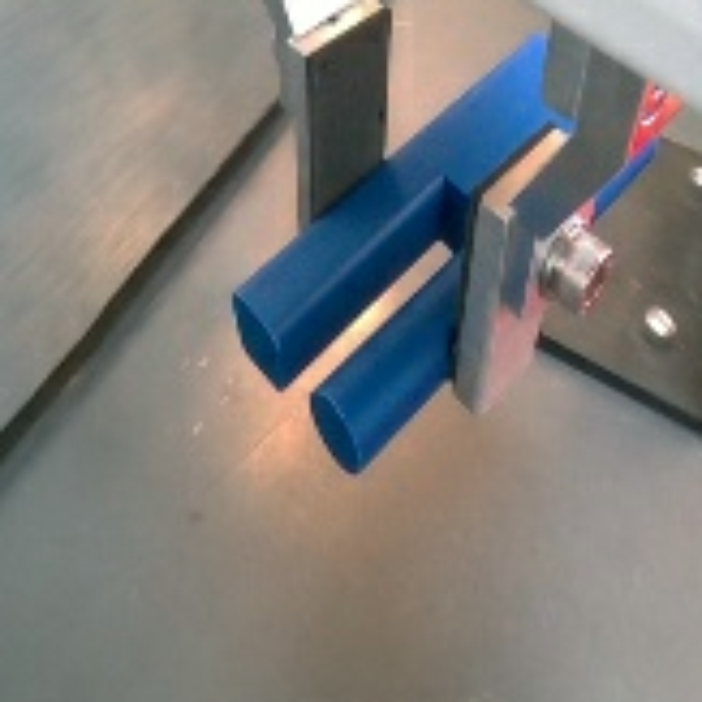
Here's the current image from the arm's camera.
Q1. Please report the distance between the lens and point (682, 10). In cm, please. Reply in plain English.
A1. The camera sees point (682, 10) at a depth of 6.4 cm.

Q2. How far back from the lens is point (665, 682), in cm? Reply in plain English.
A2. The depth of point (665, 682) is 20.2 cm.

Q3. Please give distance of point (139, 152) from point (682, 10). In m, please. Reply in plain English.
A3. The segment joining point (139, 152) and point (682, 10) has a length of 0.260 m.

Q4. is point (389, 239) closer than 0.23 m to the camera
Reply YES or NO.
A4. YES.

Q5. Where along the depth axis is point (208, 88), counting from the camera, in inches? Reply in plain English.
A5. Point (208, 88) sits 12.5 in from the camera.

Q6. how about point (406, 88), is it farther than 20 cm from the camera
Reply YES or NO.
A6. YES.

